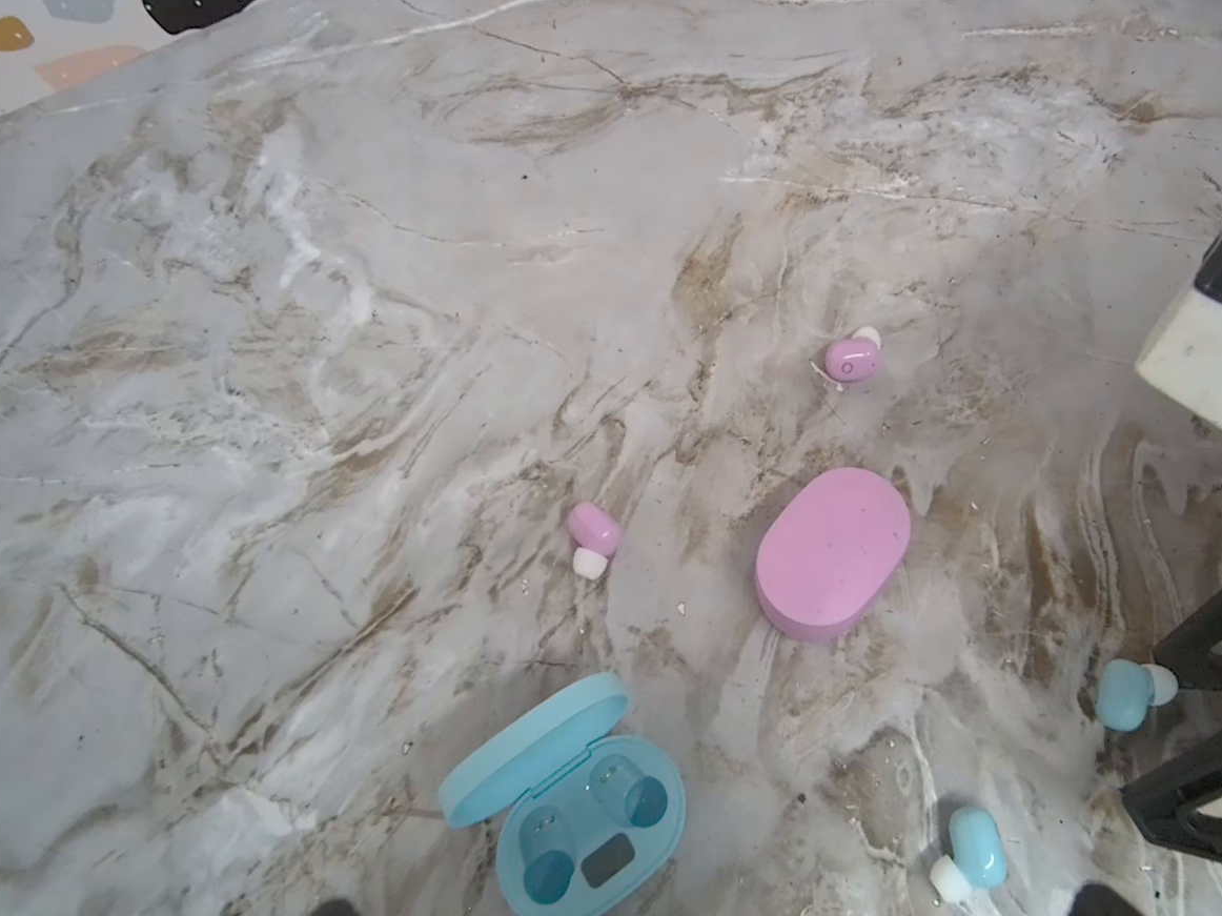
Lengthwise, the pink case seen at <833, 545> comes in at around 6.1 centimetres.
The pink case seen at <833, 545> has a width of 4.0 centimetres.
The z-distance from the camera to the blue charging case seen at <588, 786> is 21.7 centimetres.
